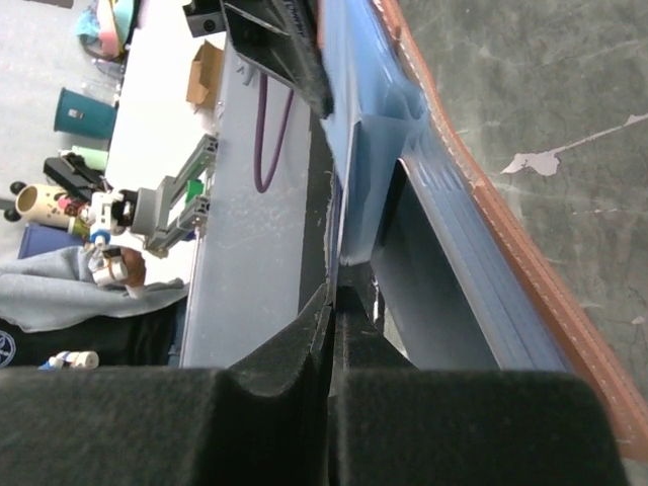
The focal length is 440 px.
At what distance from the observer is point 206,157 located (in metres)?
0.831

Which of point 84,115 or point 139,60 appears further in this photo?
point 139,60

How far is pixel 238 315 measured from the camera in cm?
55.2

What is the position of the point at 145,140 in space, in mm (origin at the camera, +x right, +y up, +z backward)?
(-1018, 590, -2580)

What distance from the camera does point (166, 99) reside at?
267.3 centimetres

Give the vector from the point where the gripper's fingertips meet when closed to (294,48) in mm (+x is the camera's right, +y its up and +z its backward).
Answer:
(-17, 101, -38)

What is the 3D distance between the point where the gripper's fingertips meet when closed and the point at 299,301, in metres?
0.263

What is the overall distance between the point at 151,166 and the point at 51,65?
80.5 cm

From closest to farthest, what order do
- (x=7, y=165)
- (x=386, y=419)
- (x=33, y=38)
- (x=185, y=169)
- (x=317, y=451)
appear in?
(x=386, y=419)
(x=317, y=451)
(x=185, y=169)
(x=7, y=165)
(x=33, y=38)

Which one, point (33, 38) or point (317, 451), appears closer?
point (317, 451)

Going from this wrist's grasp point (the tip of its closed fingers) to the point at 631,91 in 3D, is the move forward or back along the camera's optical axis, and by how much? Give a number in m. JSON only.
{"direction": "forward", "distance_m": 0.030}

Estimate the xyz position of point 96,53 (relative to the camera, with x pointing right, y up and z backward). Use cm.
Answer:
(-135.9, 114.0, -270.9)

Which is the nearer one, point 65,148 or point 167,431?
point 167,431

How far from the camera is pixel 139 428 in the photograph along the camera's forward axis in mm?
32

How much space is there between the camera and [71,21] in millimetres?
2674

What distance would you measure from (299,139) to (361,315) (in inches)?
15.59

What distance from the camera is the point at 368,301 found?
32.1 cm

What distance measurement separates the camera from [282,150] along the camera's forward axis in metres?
0.524

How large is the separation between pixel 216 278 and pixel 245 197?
13.7 centimetres

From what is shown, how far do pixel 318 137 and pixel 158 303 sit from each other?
2.699 feet

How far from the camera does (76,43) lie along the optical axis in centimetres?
266.0

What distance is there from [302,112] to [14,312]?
850mm

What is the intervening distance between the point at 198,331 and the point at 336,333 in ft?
2.095

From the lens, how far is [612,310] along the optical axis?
0.562 feet

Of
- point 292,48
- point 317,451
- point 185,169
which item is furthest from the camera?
point 185,169

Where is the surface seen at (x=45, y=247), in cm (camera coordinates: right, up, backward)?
(-139.8, -2.2, -229.4)

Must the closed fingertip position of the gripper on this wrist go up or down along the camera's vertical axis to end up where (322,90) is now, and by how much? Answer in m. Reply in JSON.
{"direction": "up", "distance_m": 0.079}
